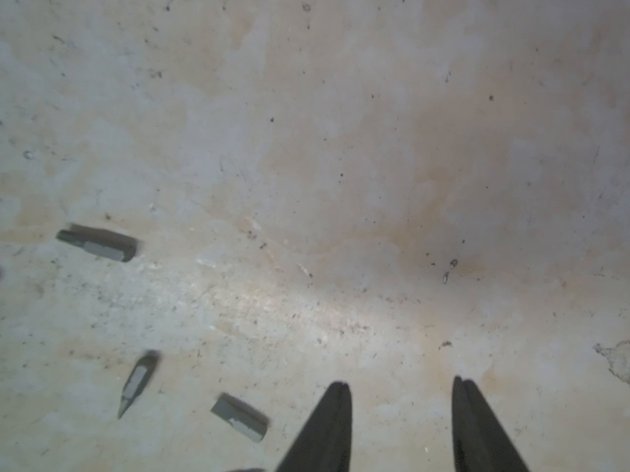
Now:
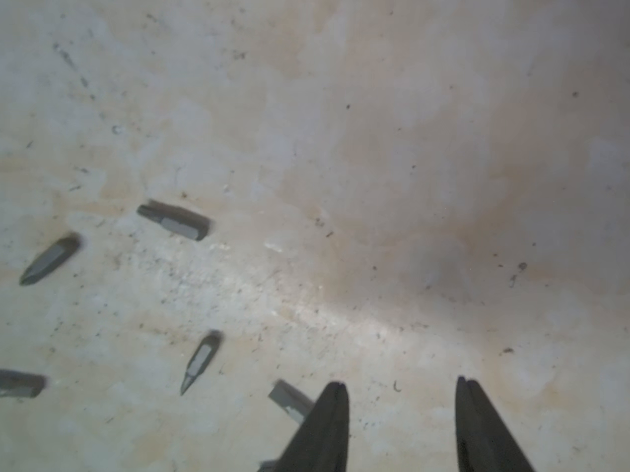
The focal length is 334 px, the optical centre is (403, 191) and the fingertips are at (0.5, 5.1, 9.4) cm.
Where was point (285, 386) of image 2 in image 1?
[228, 399]
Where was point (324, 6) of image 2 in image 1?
[241, 22]
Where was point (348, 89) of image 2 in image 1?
[271, 103]
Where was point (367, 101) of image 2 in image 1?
[291, 113]
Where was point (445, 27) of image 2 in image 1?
[362, 38]
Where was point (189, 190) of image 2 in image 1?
[113, 212]
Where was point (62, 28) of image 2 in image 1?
out of view
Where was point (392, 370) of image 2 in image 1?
[336, 373]
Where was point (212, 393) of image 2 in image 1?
[153, 413]
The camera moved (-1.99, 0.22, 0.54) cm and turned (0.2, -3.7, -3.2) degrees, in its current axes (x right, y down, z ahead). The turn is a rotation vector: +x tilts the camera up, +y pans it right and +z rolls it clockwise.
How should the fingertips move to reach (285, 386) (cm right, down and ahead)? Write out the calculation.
Same point in image 1: (228, 399)
Lens distortion: small
Without the rotation = (228, 399) rotated by (-0.2, 3.7, 3.2) degrees = (243, 385)
Disparity in x = 243 - 285 = -42 px
Pixels from centre = 243 - 403 = -160 px
Depth = (focal length * move right - pixels from centre * move ahead) / disparity = (334 * (-1.99) - (-160) * 0.54) / (-42) = (-664.66 - (-86.4)) / (-42) = -578.26 / (-42) = 13.8 cm
Right of the camera: about -4.9 cm
Down from the camera: about 7.5 cm
From the fingertips = (right, down, depth) - fingertips = (-4.9, 7.5, 13.8) - (0.5, 5.1, 9.4) = (-5.4, 2.4, 4.4) cm
Would closing now pinch that exact spot? no
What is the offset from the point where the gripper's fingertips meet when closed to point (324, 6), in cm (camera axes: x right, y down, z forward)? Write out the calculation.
Same point in image 1: (241, 22)
Lens distortion: small
Without the rotation = (241, 22) rotated by (-0.2, 3.7, 3.2) degrees = (276, 20)
Disparity in x = 276 - 324 = -48 px
Pixels from centre = 276 - 403 = -127 px
Depth = (focal length * move right - pixels from centre * move ahead) / disparity = (334 * (-1.99) - (-127) * 0.54) / (-48) = (-664.66 - (-68.58)) / (-48) = -596.08 / (-48) = 12.4 cm
Right of the camera: about -2.9 cm
Down from the camera: about -6.4 cm
From the fingertips = (right, down, depth) - fingertips = (-2.9, -6.4, 12.4) - (0.5, 5.1, 9.4) = (-3.4, -11.5, 3.0) cm
Would closing now pinch that exact spot? no
